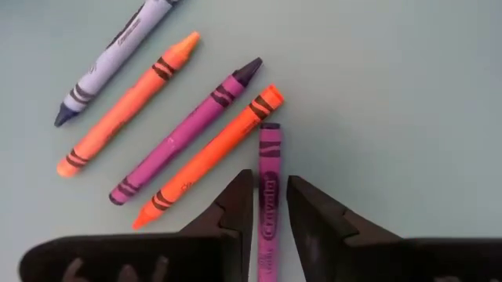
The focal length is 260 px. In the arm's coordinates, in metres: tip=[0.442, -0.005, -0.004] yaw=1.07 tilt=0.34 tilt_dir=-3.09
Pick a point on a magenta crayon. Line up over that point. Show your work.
Magenta crayon: pixel (269, 169)
Spot straight below the gripper: (279, 186)
Offset right in the picture ≈ -0.003 m
Offset up in the picture ≈ 0.009 m
Picture right, in the arm's axes = (cos(yaw), sin(yaw)) = (cos(1.07), sin(1.07)) = (0.480, 0.877)
Picture up, in the arm's axes = (-sin(yaw), cos(yaw)) = (-0.877, 0.480)
Move = offset right * picture right + offset up * picture up = -0.003 * (0.480, 0.877) + 0.009 * (-0.877, 0.480) = (-0.009, 0.002) m
New position = tip + move = (0.442, -0.005) + (-0.009, 0.002) = (0.433, -0.003) m
Distance to move = sqrt((-0.009)^2 + 0.002^2) = 0.009 m
Lined up before moving (within 0.02 m)? 0.009 < 0.02, so yes
